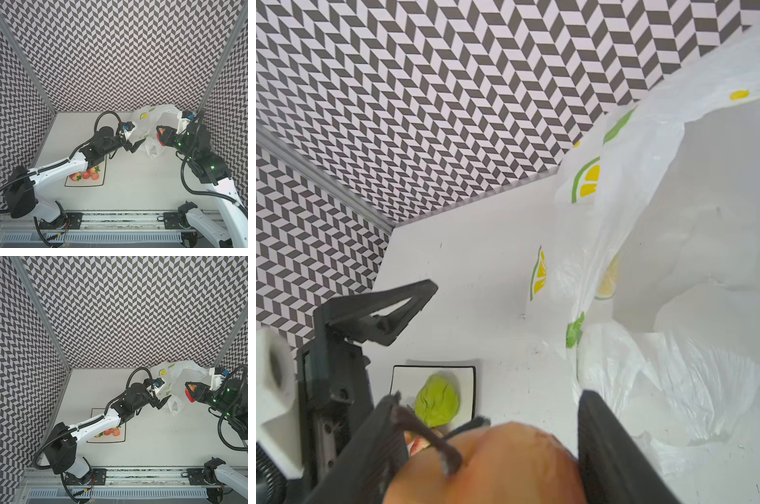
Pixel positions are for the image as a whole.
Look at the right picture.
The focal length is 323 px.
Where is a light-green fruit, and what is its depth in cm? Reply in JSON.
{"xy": [436, 401], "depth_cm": 50.6}
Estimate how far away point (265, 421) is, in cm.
14.7
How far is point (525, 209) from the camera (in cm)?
62.9
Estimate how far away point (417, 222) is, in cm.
83.8
